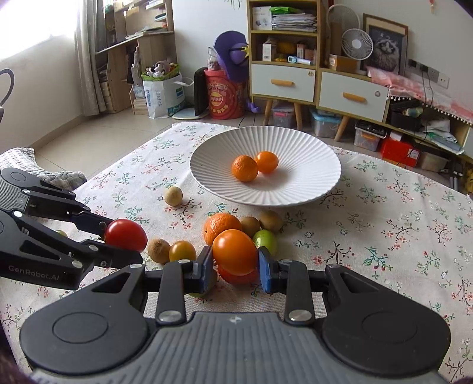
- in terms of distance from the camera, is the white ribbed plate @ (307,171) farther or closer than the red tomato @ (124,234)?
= farther
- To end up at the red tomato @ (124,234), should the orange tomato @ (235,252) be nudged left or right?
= left
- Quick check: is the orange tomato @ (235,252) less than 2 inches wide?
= yes
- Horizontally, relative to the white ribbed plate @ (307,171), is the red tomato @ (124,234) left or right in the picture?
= left
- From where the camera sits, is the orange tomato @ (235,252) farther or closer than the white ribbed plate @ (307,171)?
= closer
